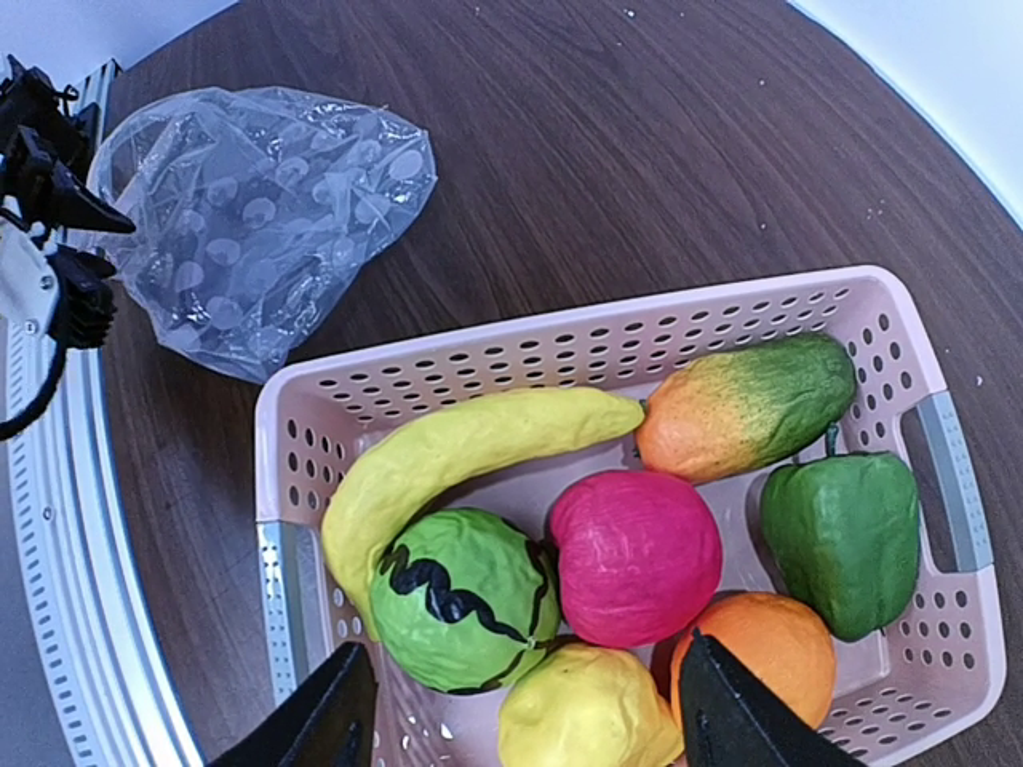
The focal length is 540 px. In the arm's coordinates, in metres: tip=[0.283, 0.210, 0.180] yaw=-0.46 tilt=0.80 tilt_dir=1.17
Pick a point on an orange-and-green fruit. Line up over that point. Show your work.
Orange-and-green fruit: pixel (732, 414)
Where the gripper would land: (547, 630)
Gap right in the picture ≈ 0.082 m
Gap up in the picture ≈ 0.084 m
Picture right, in the arm's axes = (cos(yaw), sin(yaw)) = (cos(-0.46), sin(-0.46)) = (0.896, -0.444)
Picture up, in the arm's axes = (-sin(yaw), cos(yaw)) = (0.444, 0.896)
Move = gap right × picture right + gap up × picture up = 0.082 × (0.896, -0.444) + 0.084 × (0.444, 0.896) = (0.111, 0.039) m
Goal = tip + move = (0.283, 0.210) + (0.111, 0.039) = (0.394, 0.249) m
Distance to move = √(0.111² + 0.039²) = 0.118 m
Lined up before moving (within 0.02 m)? 0.118 ≥ 0.02, so no
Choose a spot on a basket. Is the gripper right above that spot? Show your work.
Basket: pixel (924, 678)
Where the gripper would land: (547, 630)
Gap right in the picture ≈ 0.183 m
Gap up in the picture ≈ -0.051 m
Picture right, in the arm's axes = (cos(yaw), sin(yaw)) = (cos(-0.46), sin(-0.46)) = (0.896, -0.444)
Picture up, in the arm's axes = (-sin(yaw), cos(yaw)) = (0.444, 0.896)
Move = gap right × picture right + gap up × picture up = 0.183 × (0.896, -0.444) + (-0.051) × (0.444, 0.896) = (0.141, -0.127) m
Goal = tip + move = (0.283, 0.210) + (0.141, -0.127) = (0.424, 0.083) m
Distance to move = √(0.141² + (-0.127)²) = 0.190 m
Lined up (within 0.02 m)? 0.190 ≥ 0.02, so no
